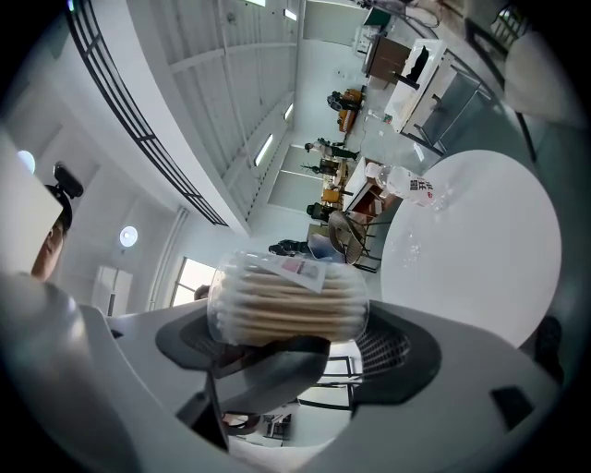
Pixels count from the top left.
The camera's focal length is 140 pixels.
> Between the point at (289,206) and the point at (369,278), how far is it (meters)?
Around 3.468 m.
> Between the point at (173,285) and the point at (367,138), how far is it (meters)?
Around 7.400 m.
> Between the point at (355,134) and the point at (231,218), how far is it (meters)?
Around 4.908 m.
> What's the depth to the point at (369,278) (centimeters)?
Depth: 162.5 cm.
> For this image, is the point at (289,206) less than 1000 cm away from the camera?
Yes
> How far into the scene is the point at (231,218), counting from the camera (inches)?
Looks like 119.9 in.
